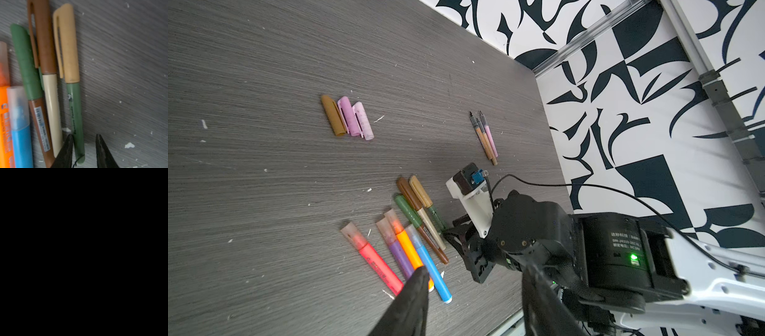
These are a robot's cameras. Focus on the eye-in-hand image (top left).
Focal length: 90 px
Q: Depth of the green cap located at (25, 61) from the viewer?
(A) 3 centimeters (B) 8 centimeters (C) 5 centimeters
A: B
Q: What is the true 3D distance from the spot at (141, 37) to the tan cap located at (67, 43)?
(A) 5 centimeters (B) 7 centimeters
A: B
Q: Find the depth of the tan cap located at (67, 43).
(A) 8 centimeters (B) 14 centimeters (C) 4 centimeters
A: A
